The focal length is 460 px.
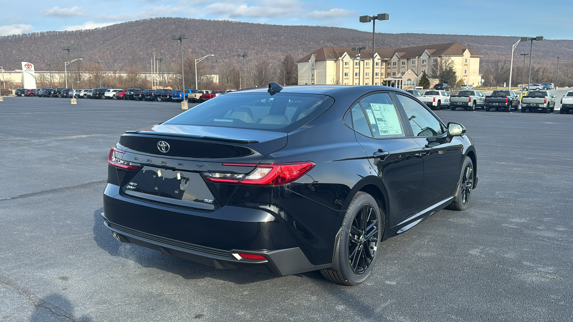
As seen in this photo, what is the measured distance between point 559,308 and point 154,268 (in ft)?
10.8

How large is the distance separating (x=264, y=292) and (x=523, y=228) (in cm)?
340

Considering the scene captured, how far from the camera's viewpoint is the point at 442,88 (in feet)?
260

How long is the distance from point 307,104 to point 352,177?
2.61 feet

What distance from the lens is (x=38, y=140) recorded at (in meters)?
14.6

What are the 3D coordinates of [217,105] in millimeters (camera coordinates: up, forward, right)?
(538, 4480, -666)

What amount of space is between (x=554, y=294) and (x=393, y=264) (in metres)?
1.30

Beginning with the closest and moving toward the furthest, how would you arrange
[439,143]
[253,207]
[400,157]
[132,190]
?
1. [253,207]
2. [132,190]
3. [400,157]
4. [439,143]

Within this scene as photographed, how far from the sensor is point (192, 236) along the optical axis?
328 cm

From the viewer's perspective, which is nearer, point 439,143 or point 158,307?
point 158,307

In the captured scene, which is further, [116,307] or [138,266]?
[138,266]

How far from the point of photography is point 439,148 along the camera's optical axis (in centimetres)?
513

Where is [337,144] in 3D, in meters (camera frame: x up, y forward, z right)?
(0.13, 3.65, 0.40)

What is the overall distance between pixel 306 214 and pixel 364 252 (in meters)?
0.95

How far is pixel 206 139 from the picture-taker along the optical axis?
3.33m

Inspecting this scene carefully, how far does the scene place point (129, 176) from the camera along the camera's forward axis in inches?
145

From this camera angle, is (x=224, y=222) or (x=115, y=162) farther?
(x=115, y=162)

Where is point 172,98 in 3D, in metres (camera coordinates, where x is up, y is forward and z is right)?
(8.46, 63.16, -15.57)

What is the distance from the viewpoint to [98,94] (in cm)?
7269

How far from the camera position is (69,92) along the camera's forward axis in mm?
79188

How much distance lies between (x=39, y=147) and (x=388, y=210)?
37.9 ft

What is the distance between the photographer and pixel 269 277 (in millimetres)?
4016

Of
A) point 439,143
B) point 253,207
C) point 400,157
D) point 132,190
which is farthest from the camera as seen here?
point 439,143
